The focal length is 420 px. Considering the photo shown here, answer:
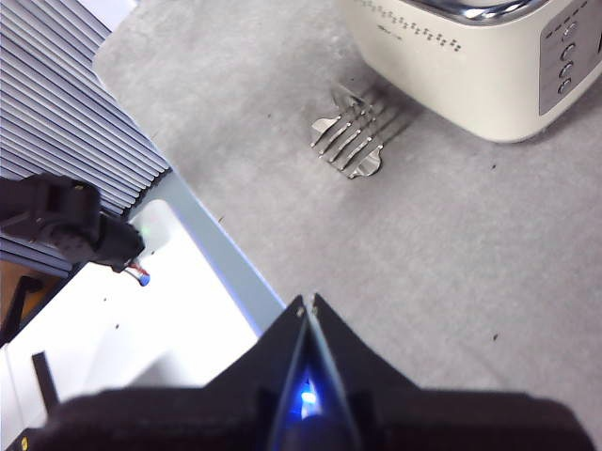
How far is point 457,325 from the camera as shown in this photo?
381mm

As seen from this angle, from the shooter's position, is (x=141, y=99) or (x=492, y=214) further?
(x=141, y=99)

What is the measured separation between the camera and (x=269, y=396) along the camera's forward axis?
0.225ft

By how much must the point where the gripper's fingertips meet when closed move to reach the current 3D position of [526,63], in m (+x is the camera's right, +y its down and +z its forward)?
(0.156, -0.146, 0.185)

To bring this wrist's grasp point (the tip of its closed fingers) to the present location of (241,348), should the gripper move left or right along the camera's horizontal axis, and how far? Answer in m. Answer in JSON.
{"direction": "left", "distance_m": 0.075}

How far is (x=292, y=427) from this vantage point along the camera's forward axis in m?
0.096

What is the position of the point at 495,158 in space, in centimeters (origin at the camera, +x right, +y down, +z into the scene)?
(18.4, -6.5, 42.0)

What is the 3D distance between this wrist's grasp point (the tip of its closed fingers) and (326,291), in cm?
32.8

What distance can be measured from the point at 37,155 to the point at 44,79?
26.9 centimetres

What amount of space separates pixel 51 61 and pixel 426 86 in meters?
1.360

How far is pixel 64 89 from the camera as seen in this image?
1406 mm

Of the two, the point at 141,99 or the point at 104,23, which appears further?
the point at 104,23

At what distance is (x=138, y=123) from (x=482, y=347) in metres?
0.605

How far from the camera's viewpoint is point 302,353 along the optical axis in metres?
0.105

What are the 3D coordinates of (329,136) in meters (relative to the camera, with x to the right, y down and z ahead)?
(0.026, -0.107, 0.519)

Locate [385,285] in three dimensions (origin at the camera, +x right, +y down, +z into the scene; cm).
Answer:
(7.7, 6.1, 42.4)

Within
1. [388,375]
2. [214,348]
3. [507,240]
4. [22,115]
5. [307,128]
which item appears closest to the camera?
[388,375]

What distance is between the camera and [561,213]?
0.378 metres

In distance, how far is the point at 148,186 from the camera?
1809mm

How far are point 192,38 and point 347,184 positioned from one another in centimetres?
42.8

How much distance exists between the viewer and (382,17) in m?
0.368

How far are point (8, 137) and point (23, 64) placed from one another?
0.248 m

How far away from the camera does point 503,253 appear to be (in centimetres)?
38.6

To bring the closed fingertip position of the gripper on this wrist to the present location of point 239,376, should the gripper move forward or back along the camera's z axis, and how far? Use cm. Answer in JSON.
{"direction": "back", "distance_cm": 4.0}

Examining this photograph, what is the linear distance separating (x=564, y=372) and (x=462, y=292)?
9.8 centimetres

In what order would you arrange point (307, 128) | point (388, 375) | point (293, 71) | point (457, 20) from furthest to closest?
1. point (293, 71)
2. point (307, 128)
3. point (457, 20)
4. point (388, 375)

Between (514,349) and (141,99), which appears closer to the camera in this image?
(514,349)
